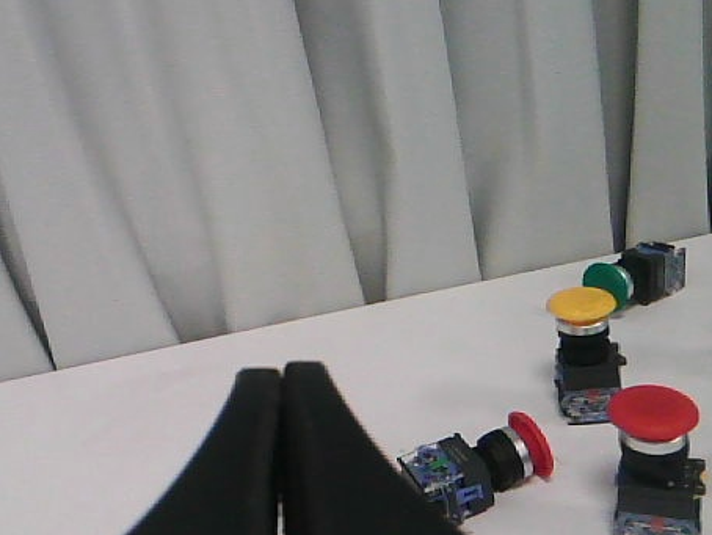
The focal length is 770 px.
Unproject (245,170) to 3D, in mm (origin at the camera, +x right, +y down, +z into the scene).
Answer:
(-89, -78, 610)

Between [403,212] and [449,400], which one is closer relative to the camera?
[449,400]

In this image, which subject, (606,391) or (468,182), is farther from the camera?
(468,182)

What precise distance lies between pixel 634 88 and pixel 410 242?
21.4 centimetres

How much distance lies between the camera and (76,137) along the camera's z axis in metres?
0.582

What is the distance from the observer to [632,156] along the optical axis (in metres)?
0.652

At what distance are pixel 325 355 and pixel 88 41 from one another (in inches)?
11.82

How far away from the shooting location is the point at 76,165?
0.587 metres

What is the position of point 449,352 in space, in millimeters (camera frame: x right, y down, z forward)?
(68, 62, 577)

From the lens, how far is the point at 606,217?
676 millimetres

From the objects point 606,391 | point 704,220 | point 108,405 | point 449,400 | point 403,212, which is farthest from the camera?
point 704,220

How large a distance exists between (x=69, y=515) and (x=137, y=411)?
0.109m

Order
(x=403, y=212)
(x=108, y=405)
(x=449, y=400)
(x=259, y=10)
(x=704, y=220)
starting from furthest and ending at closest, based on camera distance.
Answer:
1. (x=704, y=220)
2. (x=403, y=212)
3. (x=108, y=405)
4. (x=259, y=10)
5. (x=449, y=400)

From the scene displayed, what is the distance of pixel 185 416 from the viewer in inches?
21.93

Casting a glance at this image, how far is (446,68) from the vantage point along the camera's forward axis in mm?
592

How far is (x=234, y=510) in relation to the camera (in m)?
0.080

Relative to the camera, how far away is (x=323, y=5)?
582mm

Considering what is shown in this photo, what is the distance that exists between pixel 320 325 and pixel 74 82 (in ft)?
0.910

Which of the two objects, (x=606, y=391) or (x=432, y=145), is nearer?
(x=606, y=391)

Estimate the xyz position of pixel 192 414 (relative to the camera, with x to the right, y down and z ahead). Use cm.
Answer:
(-11.9, 10.7, 55.8)

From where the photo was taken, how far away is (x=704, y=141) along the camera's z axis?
2.148ft

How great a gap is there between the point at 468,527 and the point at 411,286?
28.5 centimetres

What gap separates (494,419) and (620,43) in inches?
12.75
